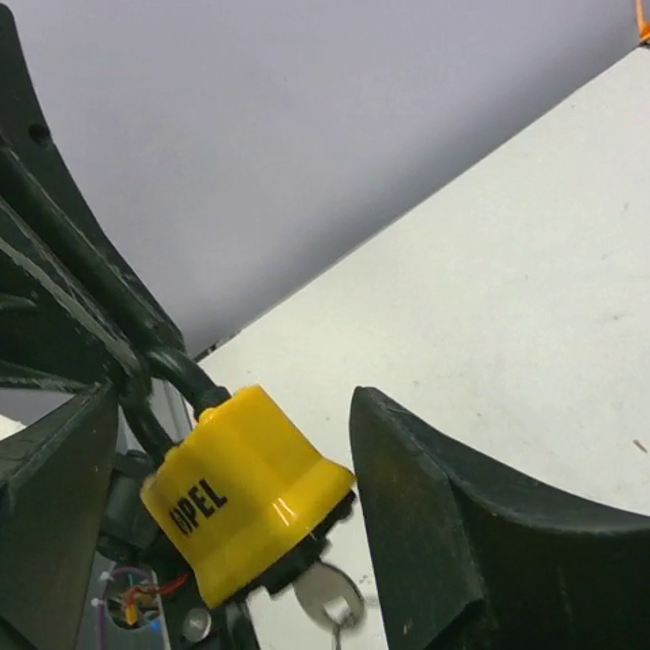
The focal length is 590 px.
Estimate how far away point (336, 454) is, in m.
0.583
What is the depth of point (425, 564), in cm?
9.0
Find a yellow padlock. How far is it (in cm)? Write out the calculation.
Location: (244, 494)
Endpoints: (173, 542), (303, 436)
Span in pixels = √((303 - 173)² + (542 - 436)²) = 168 px
Real span ≈ 4.4 cm
Distance from the camera = focal length · real span / span in pixels = 590 · 4.4 / 168 = 15.5 cm
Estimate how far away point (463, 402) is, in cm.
54.3
